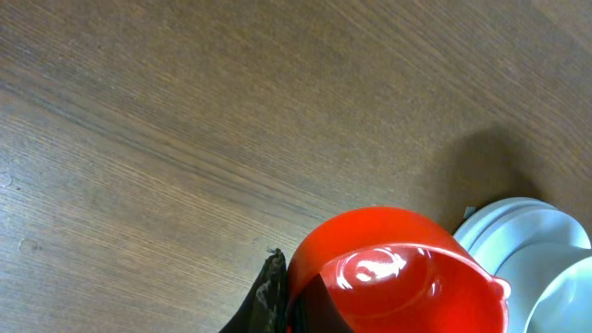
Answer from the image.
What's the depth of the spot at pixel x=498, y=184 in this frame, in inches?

About 11.6 in from the camera.

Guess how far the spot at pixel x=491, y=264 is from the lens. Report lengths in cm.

Close to 25.7 cm.

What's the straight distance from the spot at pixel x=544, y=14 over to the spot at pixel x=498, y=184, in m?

Around 0.161 m, point to point.

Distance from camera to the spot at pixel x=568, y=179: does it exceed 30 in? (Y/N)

N

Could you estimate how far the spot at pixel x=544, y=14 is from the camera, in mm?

273 mm.

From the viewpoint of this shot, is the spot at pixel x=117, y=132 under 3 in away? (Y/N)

N

